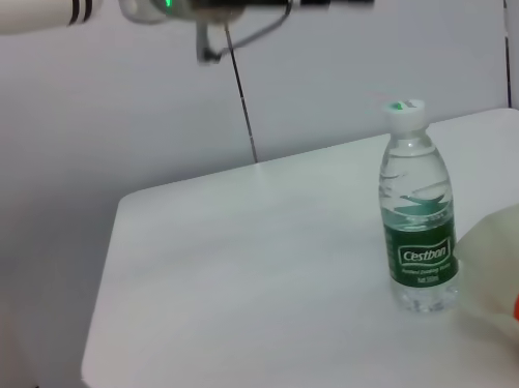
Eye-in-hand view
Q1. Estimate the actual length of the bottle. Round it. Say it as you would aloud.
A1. eighteen centimetres

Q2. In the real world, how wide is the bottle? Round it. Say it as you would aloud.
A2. six centimetres

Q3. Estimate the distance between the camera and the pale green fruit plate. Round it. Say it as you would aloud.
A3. fifty-four centimetres

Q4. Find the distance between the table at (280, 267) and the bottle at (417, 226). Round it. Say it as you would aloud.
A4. twenty centimetres

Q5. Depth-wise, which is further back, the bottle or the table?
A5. the table

